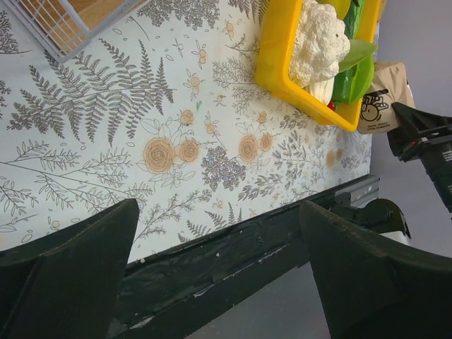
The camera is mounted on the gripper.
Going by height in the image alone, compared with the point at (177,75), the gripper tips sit lower.
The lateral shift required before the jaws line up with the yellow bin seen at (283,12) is 8.3 centimetres to the right.
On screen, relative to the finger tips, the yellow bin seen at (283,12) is higher.
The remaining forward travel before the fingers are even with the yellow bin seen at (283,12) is 31.2 centimetres.
